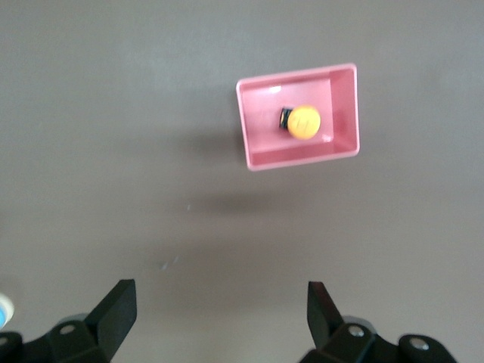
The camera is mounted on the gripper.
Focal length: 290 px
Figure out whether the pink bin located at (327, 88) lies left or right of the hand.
Easy: right.

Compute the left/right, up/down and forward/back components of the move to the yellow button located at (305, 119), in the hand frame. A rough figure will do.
Estimate: 85 mm to the right, 113 mm up and 196 mm forward.

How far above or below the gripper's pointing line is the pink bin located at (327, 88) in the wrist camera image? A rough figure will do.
Offset is 163 mm up.

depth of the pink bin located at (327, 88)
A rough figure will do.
Depth: 414 mm.

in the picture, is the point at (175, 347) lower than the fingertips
Yes.

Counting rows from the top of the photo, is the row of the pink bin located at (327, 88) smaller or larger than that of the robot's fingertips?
The row number is smaller for the pink bin located at (327, 88).

